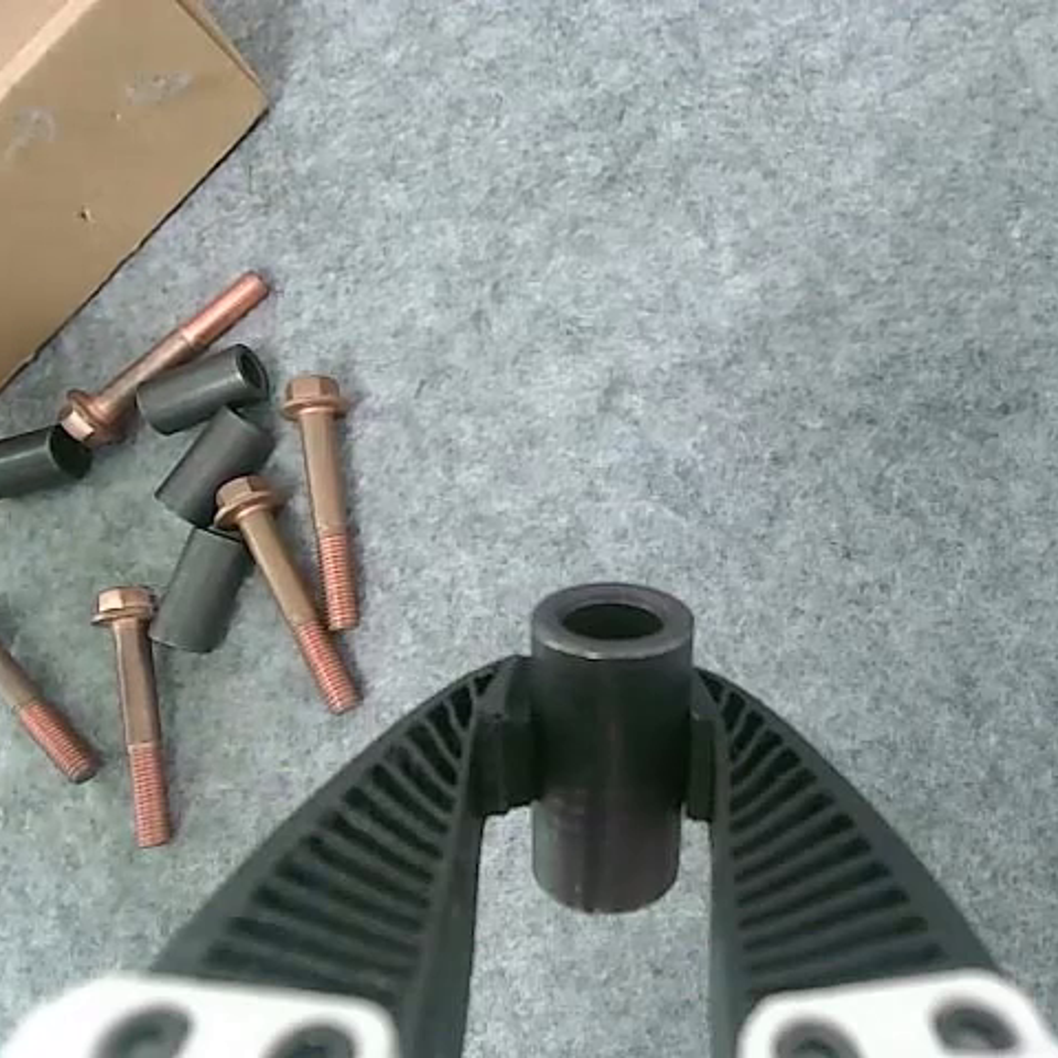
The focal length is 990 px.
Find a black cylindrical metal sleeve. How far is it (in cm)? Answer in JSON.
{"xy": [609, 673], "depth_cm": 11.8}
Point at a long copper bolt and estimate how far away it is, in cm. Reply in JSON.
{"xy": [245, 501], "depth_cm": 28.8}
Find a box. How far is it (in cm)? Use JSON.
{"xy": [89, 111], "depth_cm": 28.5}
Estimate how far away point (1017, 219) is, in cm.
27.7
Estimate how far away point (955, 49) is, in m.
0.290
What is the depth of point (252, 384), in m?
0.301
